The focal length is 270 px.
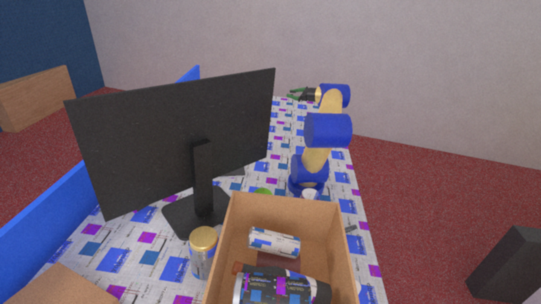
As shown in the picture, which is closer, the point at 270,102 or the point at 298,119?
the point at 270,102

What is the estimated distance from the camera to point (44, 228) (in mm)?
720

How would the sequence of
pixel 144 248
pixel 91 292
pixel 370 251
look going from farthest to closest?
pixel 370 251 → pixel 144 248 → pixel 91 292

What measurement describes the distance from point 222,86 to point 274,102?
102.0cm

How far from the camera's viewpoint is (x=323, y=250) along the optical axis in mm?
824

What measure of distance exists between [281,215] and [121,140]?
462mm

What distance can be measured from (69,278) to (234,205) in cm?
42.5

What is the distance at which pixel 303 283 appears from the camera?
534 mm

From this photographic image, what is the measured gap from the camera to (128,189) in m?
0.688

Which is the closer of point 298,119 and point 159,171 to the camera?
point 159,171

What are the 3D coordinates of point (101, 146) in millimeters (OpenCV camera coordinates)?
(-370, -11, 595)

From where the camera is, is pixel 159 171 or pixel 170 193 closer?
pixel 159 171

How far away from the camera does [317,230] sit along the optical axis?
2.689 ft

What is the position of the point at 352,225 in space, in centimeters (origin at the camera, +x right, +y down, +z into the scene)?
(26.6, 24.0, 88.6)

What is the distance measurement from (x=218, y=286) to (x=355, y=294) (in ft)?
1.047

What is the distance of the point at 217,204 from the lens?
93.0 cm

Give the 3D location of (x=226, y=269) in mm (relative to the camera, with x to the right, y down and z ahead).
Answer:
(-119, 320, 743)

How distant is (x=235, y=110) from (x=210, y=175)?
0.208 metres

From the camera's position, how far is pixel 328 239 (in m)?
0.804

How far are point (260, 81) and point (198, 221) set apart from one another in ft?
1.556

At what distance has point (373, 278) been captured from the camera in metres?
0.764

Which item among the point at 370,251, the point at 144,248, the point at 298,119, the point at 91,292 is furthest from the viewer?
the point at 298,119

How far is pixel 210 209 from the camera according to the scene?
891mm
